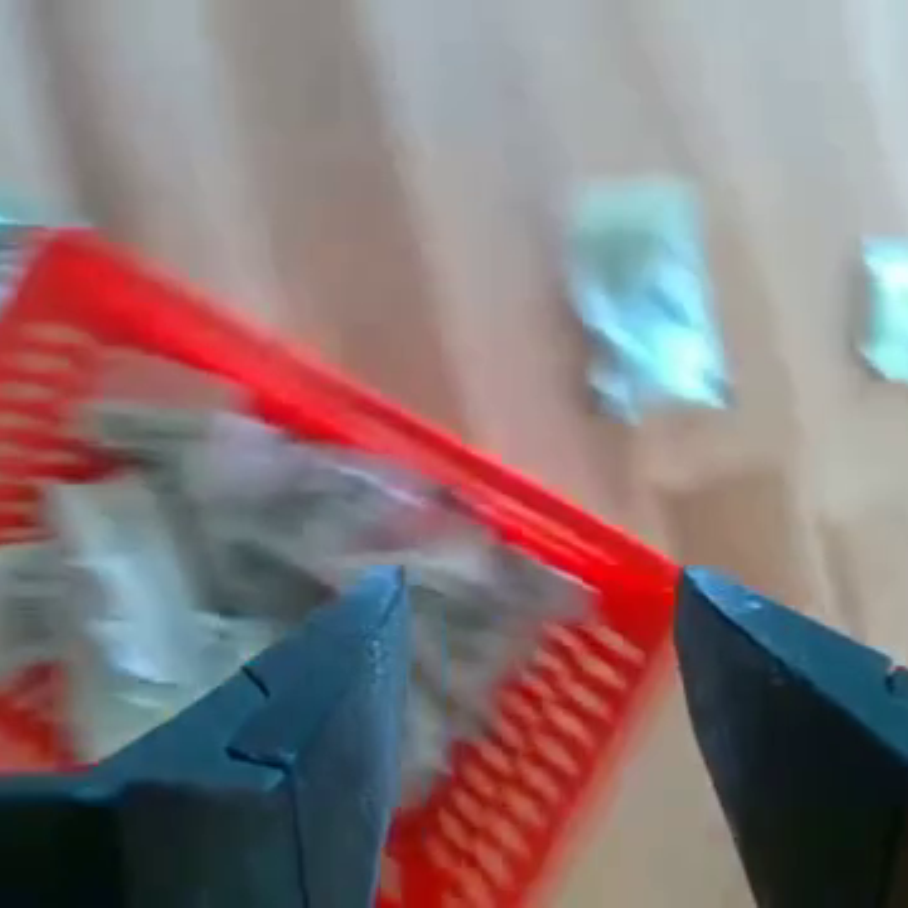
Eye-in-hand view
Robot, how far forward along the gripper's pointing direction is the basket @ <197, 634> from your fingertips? 3 in
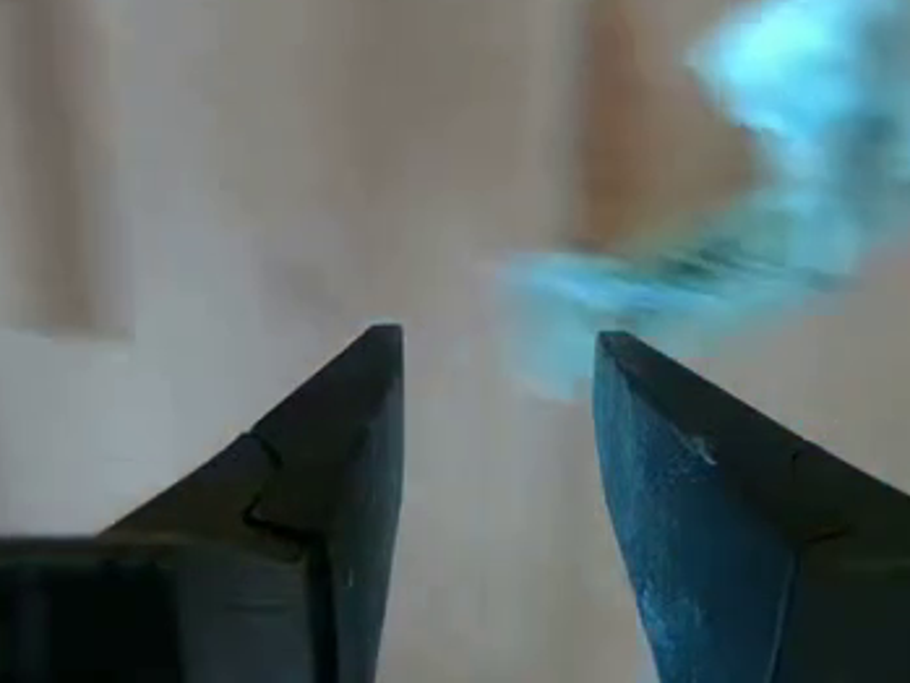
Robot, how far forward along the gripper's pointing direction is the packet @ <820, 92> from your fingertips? 2 in
